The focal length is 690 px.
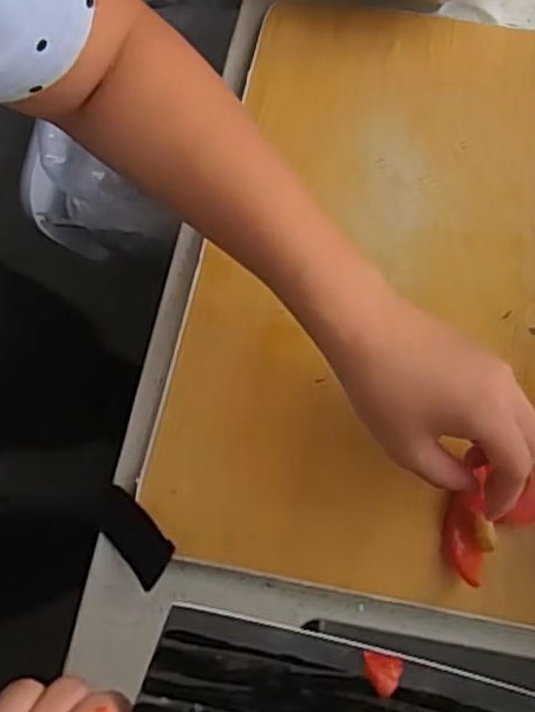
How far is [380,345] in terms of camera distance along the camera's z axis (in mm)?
324

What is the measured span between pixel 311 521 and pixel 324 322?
152mm

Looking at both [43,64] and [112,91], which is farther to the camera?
[112,91]

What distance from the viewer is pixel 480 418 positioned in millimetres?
316

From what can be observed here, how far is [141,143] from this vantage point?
323 millimetres

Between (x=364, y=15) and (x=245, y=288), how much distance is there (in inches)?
9.19

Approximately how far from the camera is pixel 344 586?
424 mm

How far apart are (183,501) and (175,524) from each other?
0.01 meters

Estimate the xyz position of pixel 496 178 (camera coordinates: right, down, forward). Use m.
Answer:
(0.159, -0.123, 0.447)

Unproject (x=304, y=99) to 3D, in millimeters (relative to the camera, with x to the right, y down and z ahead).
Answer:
(26, -188, 476)

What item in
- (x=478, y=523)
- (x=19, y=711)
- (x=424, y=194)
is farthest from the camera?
(x=424, y=194)

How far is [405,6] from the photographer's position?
0.48 meters

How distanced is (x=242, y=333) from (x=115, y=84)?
0.18m

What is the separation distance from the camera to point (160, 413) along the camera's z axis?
1.489ft

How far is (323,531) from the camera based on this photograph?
1.422 ft

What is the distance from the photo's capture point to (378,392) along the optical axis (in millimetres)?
328

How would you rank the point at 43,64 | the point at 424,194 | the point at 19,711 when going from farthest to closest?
the point at 424,194 → the point at 19,711 → the point at 43,64

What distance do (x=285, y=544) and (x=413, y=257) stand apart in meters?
0.19

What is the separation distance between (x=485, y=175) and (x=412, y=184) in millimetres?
52

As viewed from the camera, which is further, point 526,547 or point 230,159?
point 526,547

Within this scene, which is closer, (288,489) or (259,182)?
(259,182)

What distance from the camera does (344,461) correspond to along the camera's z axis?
43.8 cm

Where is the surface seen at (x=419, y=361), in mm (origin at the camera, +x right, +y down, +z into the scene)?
(72, 1, 319)
